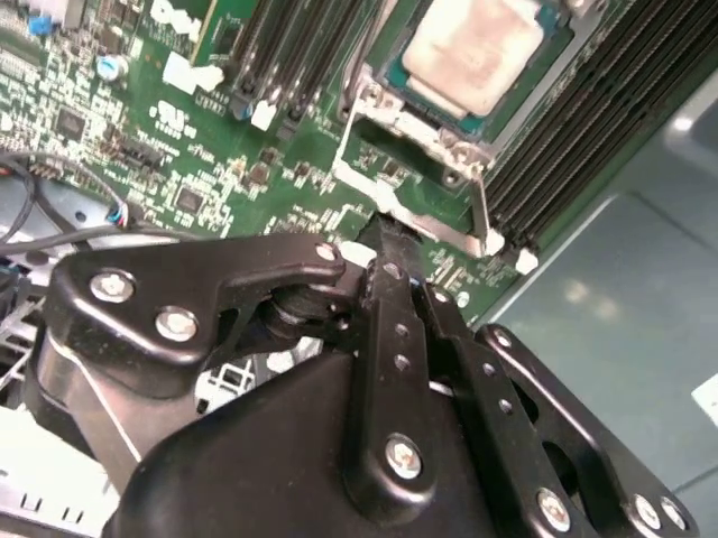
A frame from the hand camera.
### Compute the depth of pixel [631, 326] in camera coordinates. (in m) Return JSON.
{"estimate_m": 0.163}

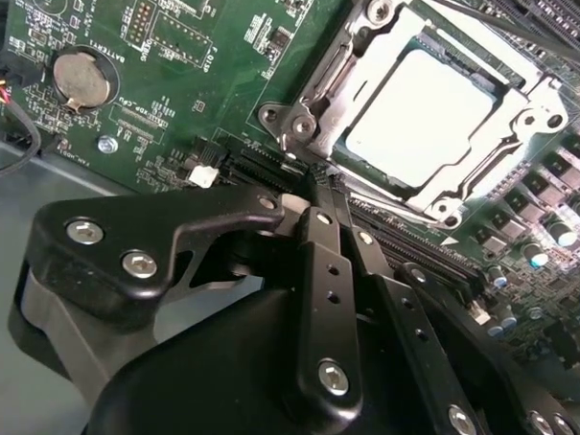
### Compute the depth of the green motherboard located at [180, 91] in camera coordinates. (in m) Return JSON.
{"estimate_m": 0.144}

